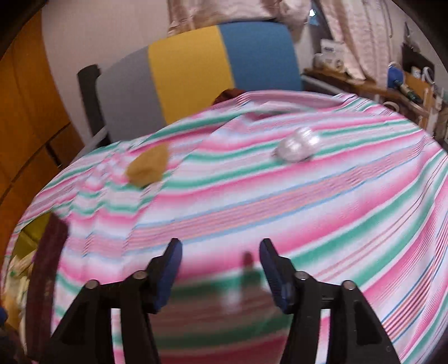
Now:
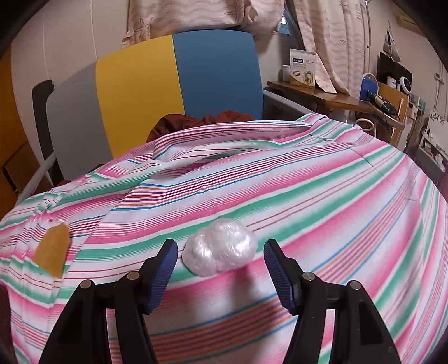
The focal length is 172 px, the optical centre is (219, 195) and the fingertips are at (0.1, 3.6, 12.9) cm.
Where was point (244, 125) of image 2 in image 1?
[295, 94]
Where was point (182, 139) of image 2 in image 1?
[255, 97]
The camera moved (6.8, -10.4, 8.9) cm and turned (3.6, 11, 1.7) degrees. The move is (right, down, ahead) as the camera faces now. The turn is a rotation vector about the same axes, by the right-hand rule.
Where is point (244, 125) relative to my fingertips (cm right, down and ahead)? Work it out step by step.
Match in image 1: (295, 94)
Lens distortion: too large to triangulate
Depth: about 30.0 cm
Right of the camera: about 4.6 cm
Down from the camera: about -13.2 cm
Offset = (right, down, depth) - fingertips = (4.6, -13.2, 30.0) - (0.1, 3.6, 12.9) = (4.5, -16.8, 17.1) cm
Between the fingers? no
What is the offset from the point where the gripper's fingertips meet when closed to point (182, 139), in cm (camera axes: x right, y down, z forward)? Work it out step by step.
Match in image 1: (255, 97)
Lens distortion: too large to triangulate
Depth: about 25.0 cm
Right of the camera: about -5.8 cm
Down from the camera: about -8.6 cm
Offset = (right, down, depth) - fingertips = (-5.8, -8.6, 25.0) - (0.1, 3.6, 12.9) = (-5.9, -12.2, 12.1) cm
Between the fingers? no
